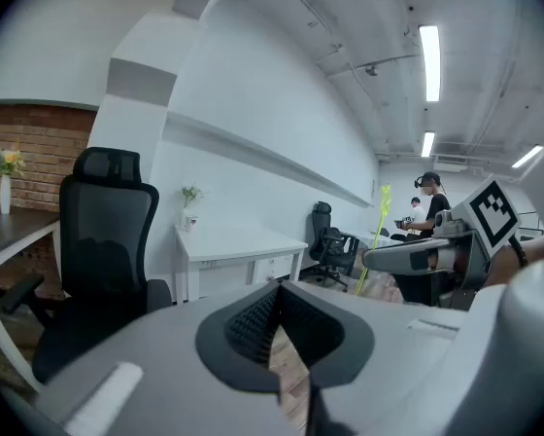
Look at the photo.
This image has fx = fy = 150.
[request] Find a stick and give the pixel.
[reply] column 384, row 207
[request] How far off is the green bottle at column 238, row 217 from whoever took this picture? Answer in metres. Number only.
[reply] Not visible.
